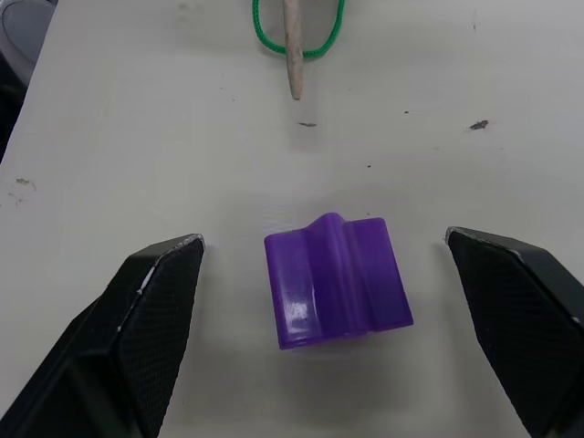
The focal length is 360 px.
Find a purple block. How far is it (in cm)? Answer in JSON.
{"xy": [335, 282], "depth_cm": 8.5}
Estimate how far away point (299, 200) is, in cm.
11.6
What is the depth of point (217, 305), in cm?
10.3
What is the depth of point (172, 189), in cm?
11.8
